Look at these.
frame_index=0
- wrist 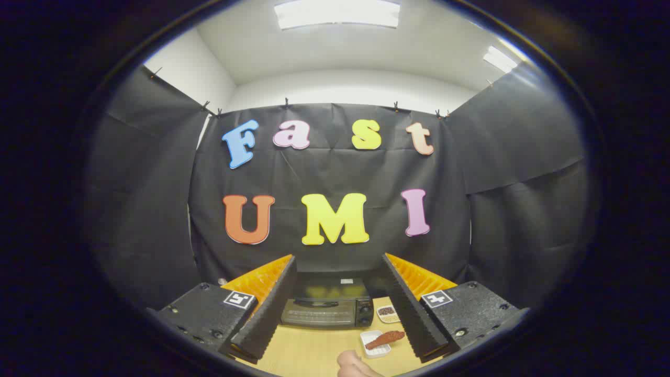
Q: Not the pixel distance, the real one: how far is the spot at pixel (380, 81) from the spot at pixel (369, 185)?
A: 148.1 cm
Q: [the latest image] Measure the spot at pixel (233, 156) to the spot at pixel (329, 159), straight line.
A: 60.7 cm
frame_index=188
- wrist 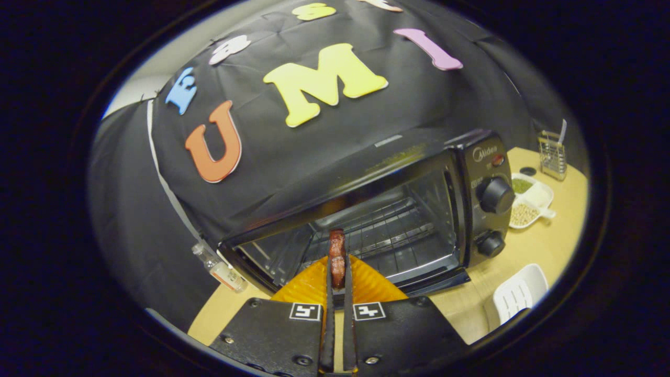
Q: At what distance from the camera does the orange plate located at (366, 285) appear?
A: 8.9 cm
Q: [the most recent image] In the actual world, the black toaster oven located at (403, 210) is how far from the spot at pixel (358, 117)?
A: 32.0 cm
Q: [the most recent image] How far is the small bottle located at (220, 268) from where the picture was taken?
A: 30.7 cm
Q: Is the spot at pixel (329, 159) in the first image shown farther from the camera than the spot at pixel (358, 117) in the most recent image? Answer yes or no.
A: yes
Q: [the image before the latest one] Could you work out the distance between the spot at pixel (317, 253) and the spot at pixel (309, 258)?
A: 5.8 cm
